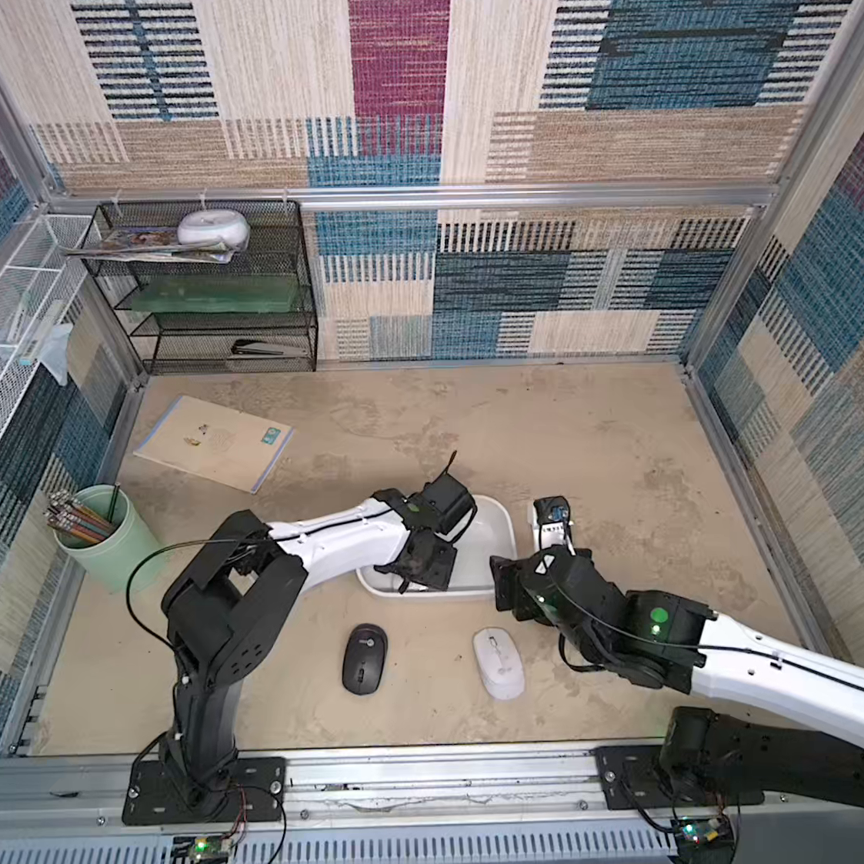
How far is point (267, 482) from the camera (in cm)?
104.6
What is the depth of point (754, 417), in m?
1.07
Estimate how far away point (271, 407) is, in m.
1.17
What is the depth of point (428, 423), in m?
1.13
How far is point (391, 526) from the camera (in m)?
0.64
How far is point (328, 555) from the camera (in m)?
0.55
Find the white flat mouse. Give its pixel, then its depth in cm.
(498, 662), 82.2 cm
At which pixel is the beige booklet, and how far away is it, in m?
(216, 442), 1.102 m
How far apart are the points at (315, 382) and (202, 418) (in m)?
0.23
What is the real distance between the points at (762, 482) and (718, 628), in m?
0.65
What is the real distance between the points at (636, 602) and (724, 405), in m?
0.75
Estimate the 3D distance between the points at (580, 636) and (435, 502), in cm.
23.7
